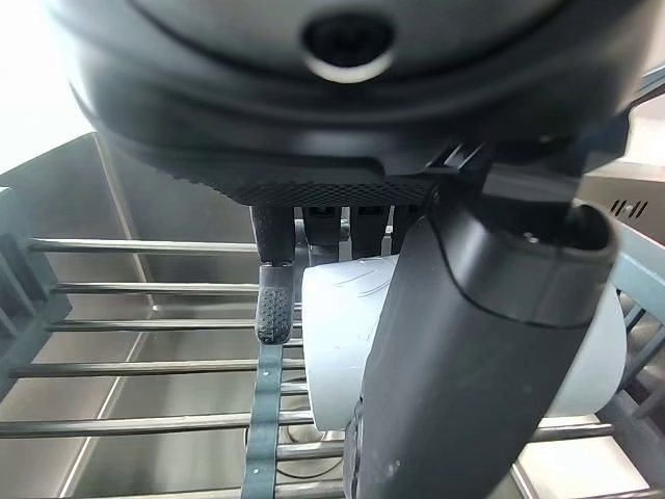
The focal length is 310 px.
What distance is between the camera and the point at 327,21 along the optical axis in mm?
39

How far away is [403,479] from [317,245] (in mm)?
103

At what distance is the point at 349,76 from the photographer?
0.04 m

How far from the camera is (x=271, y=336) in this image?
0.443 ft

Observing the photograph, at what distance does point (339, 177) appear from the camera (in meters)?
0.06

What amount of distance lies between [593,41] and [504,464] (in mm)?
77

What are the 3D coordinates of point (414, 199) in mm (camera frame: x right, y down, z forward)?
(18, -17, 83)

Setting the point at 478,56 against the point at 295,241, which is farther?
the point at 295,241

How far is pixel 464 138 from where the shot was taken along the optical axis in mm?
52

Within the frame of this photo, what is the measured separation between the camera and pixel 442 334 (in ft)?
0.19

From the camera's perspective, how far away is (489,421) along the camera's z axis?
62 millimetres

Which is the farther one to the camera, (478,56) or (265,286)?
(265,286)

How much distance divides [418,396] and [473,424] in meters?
0.01

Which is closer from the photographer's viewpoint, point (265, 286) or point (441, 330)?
point (441, 330)

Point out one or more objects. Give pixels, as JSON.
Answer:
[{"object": "cup", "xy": [353, 343]}]

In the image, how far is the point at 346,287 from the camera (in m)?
0.12

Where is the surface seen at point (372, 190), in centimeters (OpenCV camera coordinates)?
(0.7, -1.9, 8.1)
